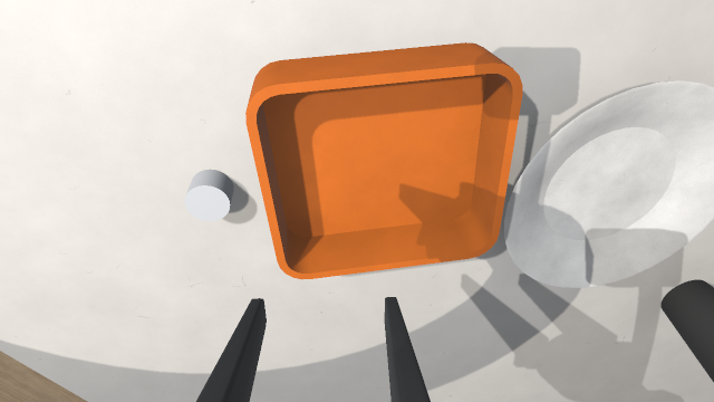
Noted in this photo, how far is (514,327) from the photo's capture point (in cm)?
46.4

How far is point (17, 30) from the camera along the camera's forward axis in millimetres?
248

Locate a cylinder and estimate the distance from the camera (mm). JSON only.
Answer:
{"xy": [209, 195], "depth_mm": 299}

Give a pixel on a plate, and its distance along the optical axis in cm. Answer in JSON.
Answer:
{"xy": [616, 188], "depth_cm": 36.4}

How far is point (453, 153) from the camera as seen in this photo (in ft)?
1.072

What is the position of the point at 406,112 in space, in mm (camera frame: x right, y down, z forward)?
(36, -63, 303)

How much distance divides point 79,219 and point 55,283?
0.075 metres

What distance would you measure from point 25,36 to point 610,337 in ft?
1.999

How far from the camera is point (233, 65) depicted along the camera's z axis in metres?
0.273

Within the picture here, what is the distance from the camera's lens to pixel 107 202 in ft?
1.043

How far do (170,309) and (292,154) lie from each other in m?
0.198

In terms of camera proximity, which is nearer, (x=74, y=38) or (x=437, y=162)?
(x=74, y=38)

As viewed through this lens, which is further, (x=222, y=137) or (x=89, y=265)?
(x=89, y=265)

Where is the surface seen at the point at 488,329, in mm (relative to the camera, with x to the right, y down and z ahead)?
(143, 140, 460)

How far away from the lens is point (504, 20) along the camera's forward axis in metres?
0.278

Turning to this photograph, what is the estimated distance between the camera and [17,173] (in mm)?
297

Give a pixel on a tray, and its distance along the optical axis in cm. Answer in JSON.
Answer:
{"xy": [384, 156], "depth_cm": 32.1}

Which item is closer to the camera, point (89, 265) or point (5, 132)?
point (5, 132)

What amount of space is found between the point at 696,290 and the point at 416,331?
29.5cm

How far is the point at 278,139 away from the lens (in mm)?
302
